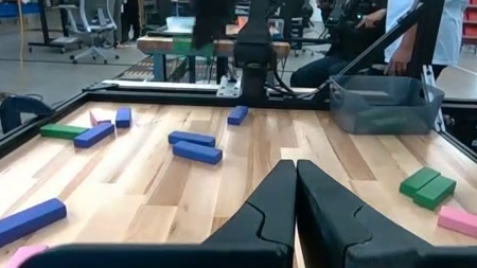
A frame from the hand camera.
<question>Determine if the end effector, advanced 0.1 m along its pointing direction, would still be short of the purple block at [22, 224].</question>
<answer>Yes</answer>
<question>How far does the hand need to go straight ahead to be even with the green block at [437, 190]?</question>
<answer>About 0.290 m</answer>
<question>the pink block at [458, 220] less than 0.2 m from the end effector fingertips</question>
<answer>No</answer>
<question>Sideways, where's the purple block at [22, 224] compared to the fingertips?</question>
<answer>0.256 m to the left</answer>
